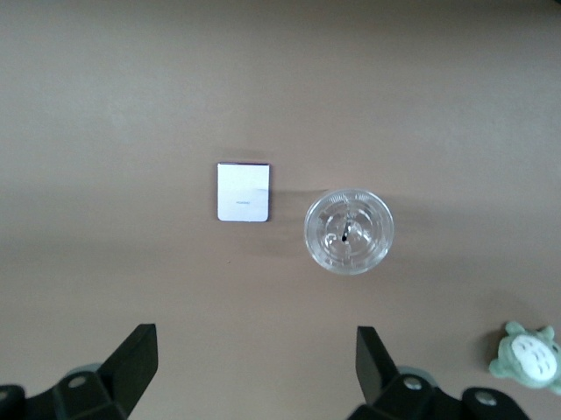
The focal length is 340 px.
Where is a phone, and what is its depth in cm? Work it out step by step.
Position in the image: (244, 192)
Edge pixels: (243, 163), (243, 221)
Apparent size = 221 - 163 = 58 px
True size ≈ 8.7 cm
Depth = focal length × true size / apparent size = 340 × 8.7 / 58 = 51.0 cm
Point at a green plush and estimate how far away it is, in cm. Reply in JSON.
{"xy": [526, 357], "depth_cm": 49.8}
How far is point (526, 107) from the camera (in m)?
0.488
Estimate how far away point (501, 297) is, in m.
0.543
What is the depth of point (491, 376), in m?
0.569
